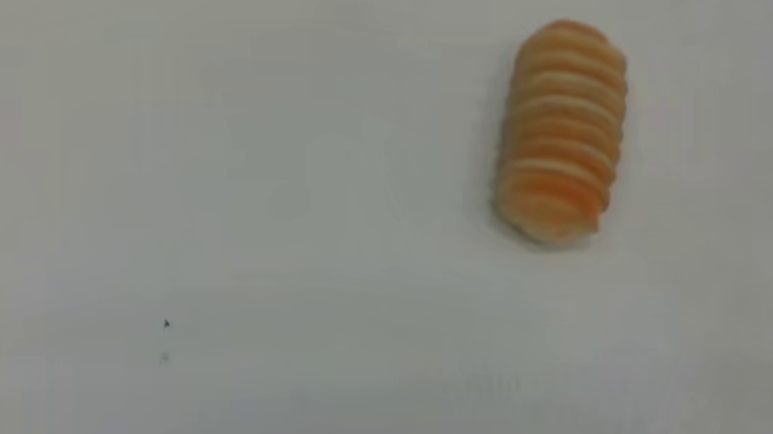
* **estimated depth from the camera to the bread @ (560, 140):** 20.7in.
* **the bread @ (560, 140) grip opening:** 2.4in.
